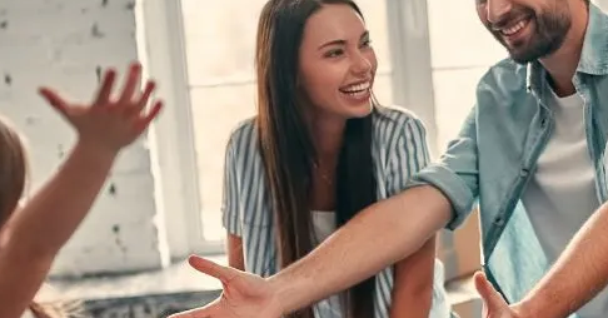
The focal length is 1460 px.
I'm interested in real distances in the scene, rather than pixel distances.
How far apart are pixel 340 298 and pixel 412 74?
1978mm

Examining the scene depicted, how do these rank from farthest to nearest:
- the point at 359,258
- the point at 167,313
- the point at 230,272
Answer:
the point at 167,313, the point at 359,258, the point at 230,272

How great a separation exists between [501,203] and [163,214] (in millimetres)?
2231

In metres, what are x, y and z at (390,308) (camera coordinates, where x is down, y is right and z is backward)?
(0.25, 0.15, -2.47)

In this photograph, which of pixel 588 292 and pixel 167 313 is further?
pixel 167 313

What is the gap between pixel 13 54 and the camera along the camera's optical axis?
435 cm

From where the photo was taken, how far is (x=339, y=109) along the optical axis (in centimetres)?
248

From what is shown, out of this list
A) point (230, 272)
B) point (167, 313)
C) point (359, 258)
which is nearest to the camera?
point (230, 272)

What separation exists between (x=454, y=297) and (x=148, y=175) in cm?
137

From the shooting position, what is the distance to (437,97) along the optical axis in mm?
4521

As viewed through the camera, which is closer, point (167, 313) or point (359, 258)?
point (359, 258)

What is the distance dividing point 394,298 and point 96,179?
4.21 ft

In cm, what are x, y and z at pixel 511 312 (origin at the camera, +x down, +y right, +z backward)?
(19, 26, -182)

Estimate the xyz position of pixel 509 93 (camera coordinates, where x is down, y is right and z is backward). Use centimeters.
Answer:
(-11, 35, -249)

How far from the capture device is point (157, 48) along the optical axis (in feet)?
14.8

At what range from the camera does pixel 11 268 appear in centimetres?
131

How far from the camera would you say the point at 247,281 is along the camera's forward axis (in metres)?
1.96

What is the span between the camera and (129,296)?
4181 mm

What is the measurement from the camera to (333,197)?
2.60 metres

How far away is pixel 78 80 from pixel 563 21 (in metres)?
2.28

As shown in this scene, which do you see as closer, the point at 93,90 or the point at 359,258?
the point at 359,258

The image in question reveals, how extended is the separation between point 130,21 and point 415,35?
855mm

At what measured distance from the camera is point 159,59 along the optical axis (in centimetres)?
452
